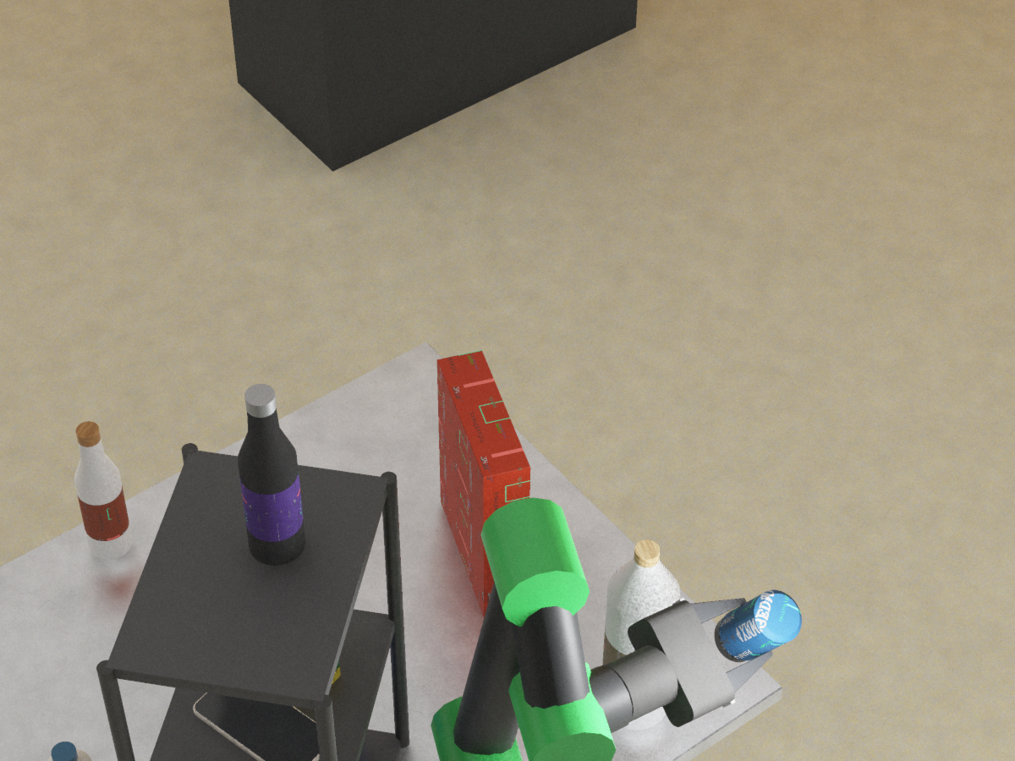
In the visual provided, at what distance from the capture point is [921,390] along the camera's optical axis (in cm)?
408.4

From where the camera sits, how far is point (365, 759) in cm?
262.9

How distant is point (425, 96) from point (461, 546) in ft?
6.239

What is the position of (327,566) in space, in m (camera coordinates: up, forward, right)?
(-0.195, 2.211, -0.189)

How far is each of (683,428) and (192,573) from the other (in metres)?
1.930

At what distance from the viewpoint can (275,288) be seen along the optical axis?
14.005ft

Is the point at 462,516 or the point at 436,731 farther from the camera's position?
the point at 462,516

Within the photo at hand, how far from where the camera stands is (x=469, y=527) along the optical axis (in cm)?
276.6

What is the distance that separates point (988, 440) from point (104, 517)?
187.9cm

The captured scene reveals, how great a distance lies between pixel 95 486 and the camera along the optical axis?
2.763 m

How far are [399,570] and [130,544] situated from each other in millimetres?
616

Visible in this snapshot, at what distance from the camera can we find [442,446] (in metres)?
2.829

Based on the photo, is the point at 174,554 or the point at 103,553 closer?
the point at 174,554

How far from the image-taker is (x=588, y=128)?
4.623 metres

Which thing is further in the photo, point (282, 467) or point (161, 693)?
point (161, 693)

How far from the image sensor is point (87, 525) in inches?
111.26

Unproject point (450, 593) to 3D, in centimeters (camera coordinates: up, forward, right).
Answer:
(-28.7, 283.2, -7.7)
